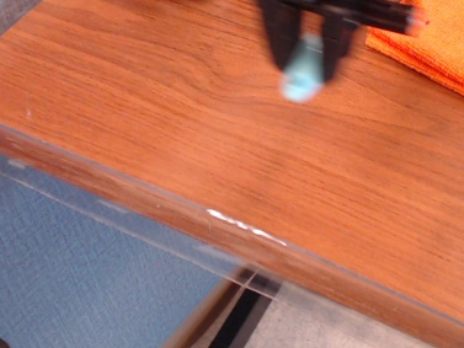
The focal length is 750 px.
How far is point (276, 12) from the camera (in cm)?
35.6
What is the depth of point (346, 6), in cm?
34.3
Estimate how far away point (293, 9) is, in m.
0.366
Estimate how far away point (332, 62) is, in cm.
36.5
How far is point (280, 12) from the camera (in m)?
0.355
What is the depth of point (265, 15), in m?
0.360
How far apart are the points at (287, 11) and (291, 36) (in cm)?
1.9
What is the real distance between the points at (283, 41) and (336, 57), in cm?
2.8
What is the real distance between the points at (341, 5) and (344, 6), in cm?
0.1
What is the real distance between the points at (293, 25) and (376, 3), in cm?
4.6
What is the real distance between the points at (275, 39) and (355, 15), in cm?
4.9
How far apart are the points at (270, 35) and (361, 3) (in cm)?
5.2
